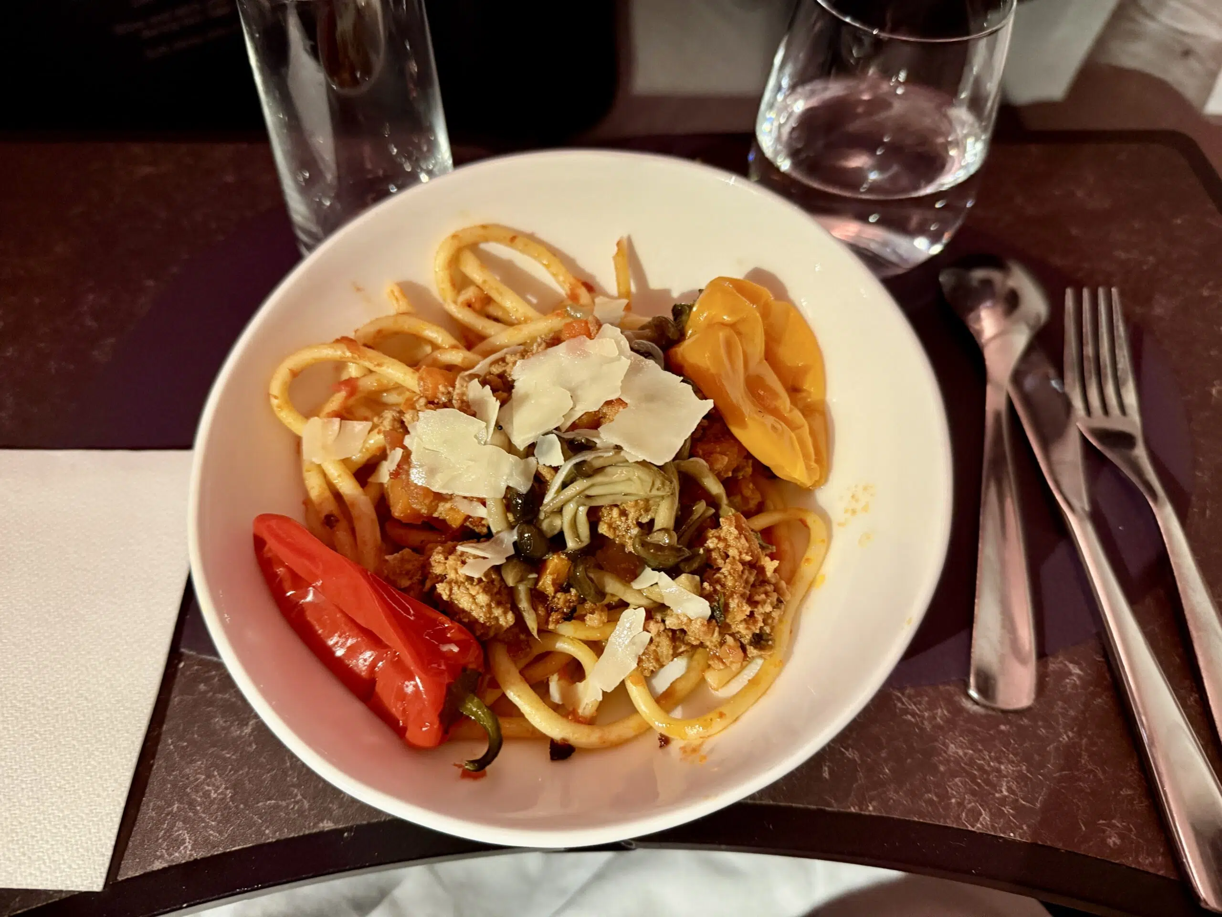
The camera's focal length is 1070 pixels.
approx. length of the shaved cheese flake at (462, 457) - 3 centimetres
the shaved cheese flake at (462, 457) measured width - 2 centimetres
width of the orange mini pepper at (760, 376) - 3 centimetres
the pasta dish at (553, 504) physical width - 14 centimetres
the orange mini pepper at (760, 376) maximum length - 6 centimetres
